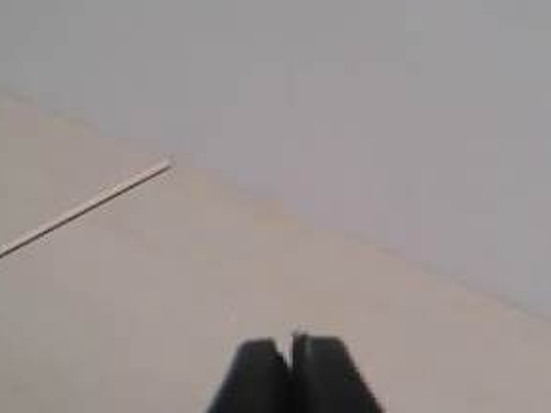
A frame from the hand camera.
[INFO] the spot at pixel (x=435, y=102) distance to camera: 66 cm
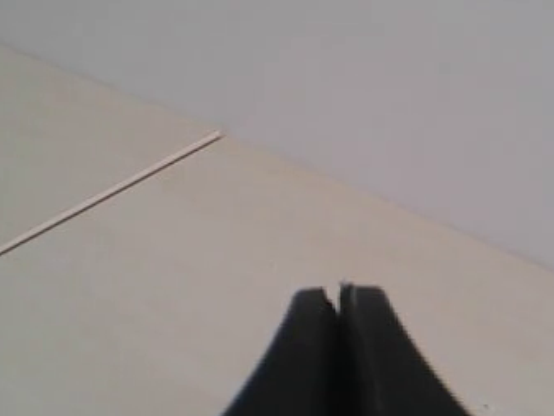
[INFO] the spot at pixel (x=493, y=303) distance to camera: 62 cm
